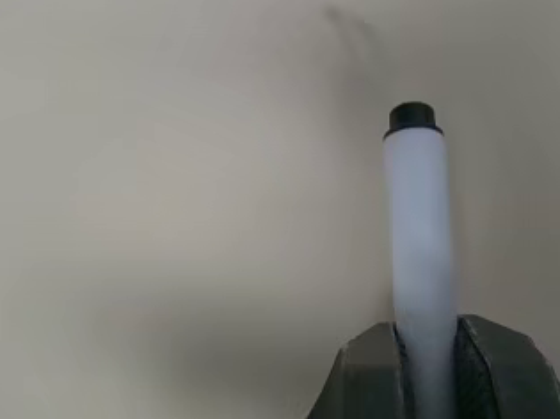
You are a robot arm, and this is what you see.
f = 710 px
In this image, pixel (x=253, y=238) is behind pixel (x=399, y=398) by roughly 4.2cm.
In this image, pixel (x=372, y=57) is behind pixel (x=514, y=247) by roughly 2.0cm.
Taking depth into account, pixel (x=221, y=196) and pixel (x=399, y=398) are 5.6cm apart.
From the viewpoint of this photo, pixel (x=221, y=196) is 11.8cm away.
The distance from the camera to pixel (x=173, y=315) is 11.0cm.
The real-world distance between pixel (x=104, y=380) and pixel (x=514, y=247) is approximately 6.5cm.
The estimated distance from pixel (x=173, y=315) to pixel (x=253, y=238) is 1.7cm.
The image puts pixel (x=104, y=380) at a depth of 10.8cm.
